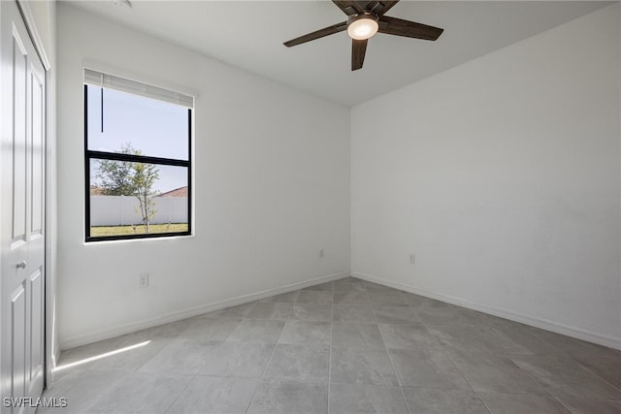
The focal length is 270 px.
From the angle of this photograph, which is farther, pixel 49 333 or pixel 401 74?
pixel 401 74

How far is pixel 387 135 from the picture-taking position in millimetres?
3896

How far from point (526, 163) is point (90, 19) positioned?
4189mm

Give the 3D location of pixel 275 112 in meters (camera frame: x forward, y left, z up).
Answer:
(3.47, 0.46, 1.23)

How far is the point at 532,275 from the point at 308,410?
8.14 ft

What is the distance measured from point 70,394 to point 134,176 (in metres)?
1.71

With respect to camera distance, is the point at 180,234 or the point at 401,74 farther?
the point at 401,74

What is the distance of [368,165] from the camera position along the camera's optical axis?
4.16 metres

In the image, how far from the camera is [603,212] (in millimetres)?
2242

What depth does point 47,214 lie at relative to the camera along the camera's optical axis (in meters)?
1.66

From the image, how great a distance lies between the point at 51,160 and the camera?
5.92 feet

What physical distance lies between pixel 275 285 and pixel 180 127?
2181 millimetres

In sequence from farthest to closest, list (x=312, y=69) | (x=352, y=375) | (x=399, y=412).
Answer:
(x=312, y=69), (x=352, y=375), (x=399, y=412)

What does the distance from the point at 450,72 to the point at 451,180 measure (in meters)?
1.31

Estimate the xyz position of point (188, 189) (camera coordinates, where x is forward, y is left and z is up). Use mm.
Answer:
(2859, 1310, 188)

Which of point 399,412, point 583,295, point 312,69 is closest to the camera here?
point 399,412

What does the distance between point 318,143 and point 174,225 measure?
7.43 ft

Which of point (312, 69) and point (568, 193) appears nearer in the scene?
point (568, 193)

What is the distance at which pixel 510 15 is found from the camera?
2281 mm

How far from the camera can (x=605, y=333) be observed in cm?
221

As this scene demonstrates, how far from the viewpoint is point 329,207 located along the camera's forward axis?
4102 millimetres

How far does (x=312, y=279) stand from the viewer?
3.88 metres

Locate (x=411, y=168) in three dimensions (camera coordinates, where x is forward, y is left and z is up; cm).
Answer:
(362, -138, 53)
